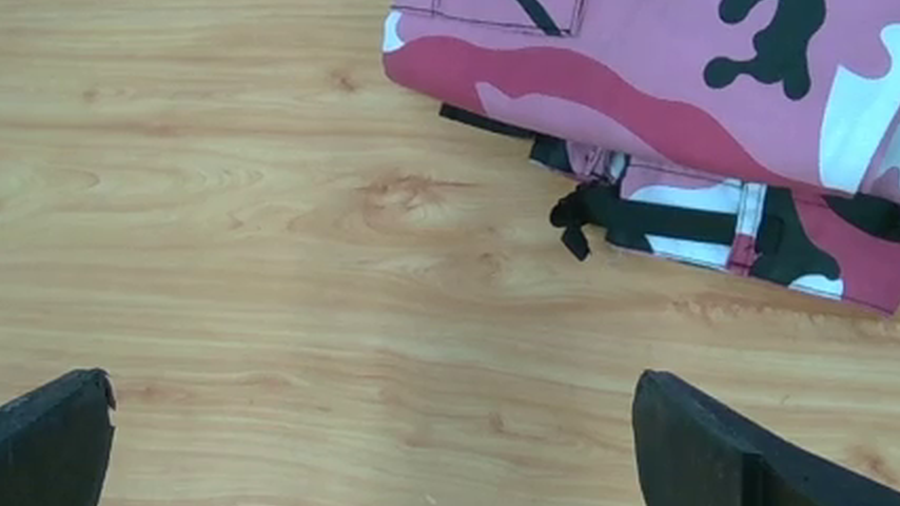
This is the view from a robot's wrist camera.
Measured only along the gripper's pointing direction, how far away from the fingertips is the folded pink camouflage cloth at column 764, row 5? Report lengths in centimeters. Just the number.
23.4
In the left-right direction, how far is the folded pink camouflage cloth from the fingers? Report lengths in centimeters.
right by 14.9
